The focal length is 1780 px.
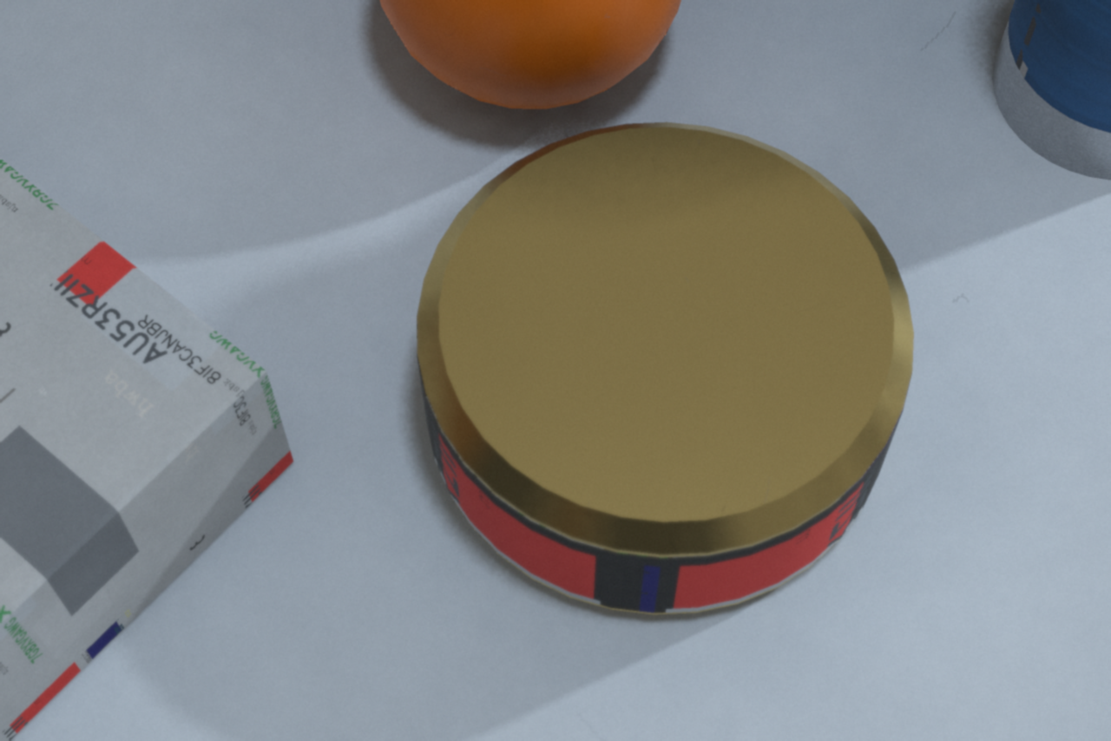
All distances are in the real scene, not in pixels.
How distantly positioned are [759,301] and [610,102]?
80mm

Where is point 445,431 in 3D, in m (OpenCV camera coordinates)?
(-0.018, 0.010, 0.295)

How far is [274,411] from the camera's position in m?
0.307

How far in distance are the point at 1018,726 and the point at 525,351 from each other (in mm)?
105

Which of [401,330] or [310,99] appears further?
[310,99]

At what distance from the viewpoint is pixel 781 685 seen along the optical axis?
1.007ft

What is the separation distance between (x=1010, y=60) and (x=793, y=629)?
0.125 metres

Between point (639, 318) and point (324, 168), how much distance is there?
89 millimetres

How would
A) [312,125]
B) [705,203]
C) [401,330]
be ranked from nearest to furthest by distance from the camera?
[705,203] < [401,330] < [312,125]

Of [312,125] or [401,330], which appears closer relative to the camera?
[401,330]

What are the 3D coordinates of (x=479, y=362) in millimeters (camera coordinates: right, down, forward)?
(-13, -1, 297)

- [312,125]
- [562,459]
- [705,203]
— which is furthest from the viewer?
[312,125]

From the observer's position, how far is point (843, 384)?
0.968ft

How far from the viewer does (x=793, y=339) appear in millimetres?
299

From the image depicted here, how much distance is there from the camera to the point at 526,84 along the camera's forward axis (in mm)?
336

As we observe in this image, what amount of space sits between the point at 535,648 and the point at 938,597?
72mm

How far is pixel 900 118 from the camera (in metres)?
0.364

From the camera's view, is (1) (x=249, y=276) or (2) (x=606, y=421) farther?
(1) (x=249, y=276)

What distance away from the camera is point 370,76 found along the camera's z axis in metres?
0.369

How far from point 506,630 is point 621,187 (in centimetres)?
8.0

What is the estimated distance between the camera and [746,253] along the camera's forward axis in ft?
1.008

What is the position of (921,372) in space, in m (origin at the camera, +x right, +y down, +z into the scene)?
(0.069, 0.000, 0.336)

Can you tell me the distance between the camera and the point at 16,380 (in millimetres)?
294
